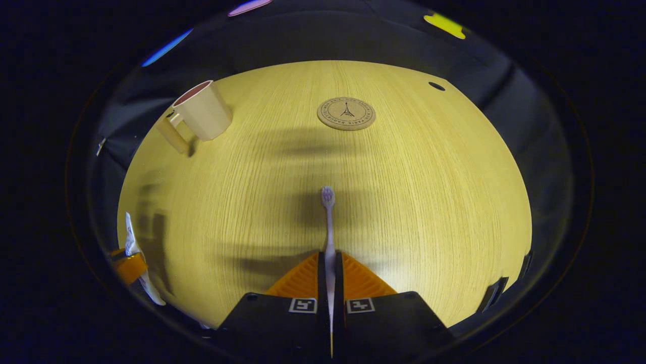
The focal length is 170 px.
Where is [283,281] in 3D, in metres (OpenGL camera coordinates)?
(-0.028, -0.075, -0.092)

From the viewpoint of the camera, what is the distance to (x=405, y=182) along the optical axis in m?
0.175

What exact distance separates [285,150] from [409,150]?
0.539 feet

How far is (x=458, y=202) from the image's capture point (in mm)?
160

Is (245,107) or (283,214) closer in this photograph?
(283,214)

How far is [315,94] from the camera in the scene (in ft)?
0.833

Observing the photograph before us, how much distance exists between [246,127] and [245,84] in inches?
8.76

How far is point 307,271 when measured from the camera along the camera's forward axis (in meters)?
0.109

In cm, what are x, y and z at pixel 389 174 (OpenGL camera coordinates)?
(7.7, 1.6, -18.0)

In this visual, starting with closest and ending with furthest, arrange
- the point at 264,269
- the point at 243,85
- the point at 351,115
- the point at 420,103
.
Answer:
the point at 264,269, the point at 351,115, the point at 420,103, the point at 243,85

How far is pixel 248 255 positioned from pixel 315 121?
217 mm

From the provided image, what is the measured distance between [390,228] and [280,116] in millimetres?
237

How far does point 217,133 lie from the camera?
0.709 feet

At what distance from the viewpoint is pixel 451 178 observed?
174 mm

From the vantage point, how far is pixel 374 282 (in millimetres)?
89

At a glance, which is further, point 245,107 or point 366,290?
point 245,107

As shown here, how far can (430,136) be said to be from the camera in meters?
0.206

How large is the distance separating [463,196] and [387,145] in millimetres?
137

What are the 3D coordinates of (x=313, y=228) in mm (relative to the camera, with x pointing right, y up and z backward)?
(-10, -47, -157)

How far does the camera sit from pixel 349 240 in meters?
0.150

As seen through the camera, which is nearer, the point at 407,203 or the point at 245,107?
the point at 407,203

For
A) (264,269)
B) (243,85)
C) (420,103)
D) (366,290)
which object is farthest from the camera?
(243,85)

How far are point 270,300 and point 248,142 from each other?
219mm
